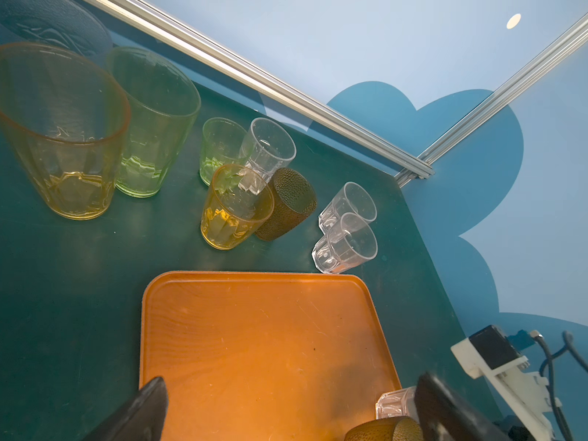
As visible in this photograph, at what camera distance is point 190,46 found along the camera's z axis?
445 millimetres

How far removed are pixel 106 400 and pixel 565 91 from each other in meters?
0.977

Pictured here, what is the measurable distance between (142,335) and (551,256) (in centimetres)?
80.0

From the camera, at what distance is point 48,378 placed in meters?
0.196

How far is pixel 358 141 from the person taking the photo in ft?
2.187

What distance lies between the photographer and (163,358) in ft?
0.802

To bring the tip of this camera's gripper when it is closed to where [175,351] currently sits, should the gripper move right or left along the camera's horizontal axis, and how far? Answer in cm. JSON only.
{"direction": "left", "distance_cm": 12.6}

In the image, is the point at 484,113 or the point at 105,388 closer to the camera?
the point at 105,388

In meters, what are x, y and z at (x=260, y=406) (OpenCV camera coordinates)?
(-0.039, 0.203, 0.271)

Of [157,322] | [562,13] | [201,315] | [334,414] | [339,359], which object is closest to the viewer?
[157,322]

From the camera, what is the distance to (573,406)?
0.481 meters

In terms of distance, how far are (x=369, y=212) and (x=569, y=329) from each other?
1.628 feet

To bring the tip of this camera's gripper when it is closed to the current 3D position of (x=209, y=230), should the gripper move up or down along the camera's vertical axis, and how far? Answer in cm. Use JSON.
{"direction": "up", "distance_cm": 4.5}

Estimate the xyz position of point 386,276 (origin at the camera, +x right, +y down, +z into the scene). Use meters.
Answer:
(0.205, 0.121, 0.545)

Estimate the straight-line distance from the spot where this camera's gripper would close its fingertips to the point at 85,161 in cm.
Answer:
22.2

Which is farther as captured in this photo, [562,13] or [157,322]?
[562,13]

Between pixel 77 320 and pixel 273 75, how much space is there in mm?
525

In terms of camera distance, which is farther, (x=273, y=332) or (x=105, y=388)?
(x=273, y=332)

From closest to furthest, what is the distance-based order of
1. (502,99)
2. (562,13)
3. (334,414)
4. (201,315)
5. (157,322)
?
(157,322) → (201,315) → (334,414) → (562,13) → (502,99)

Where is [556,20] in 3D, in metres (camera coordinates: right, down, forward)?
(0.564, -0.400, 0.579)

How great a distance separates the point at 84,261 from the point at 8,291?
5.7 centimetres

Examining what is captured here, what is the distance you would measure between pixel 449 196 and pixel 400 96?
1.035 ft

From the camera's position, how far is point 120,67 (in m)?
0.242

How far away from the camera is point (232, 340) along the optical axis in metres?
0.292

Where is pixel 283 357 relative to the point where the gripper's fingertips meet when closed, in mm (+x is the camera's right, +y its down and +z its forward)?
(-13, 112, 227)

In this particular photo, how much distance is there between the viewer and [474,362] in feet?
0.741

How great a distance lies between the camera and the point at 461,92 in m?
0.675
